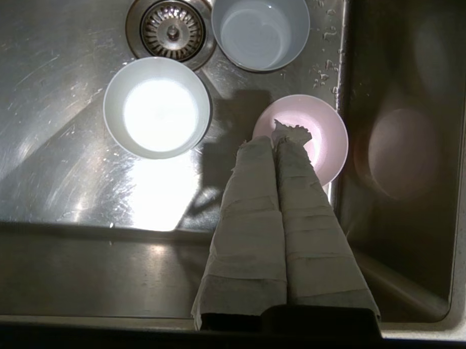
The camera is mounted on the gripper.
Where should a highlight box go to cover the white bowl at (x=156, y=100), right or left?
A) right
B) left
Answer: B
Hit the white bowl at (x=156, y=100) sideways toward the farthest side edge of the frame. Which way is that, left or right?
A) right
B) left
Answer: A
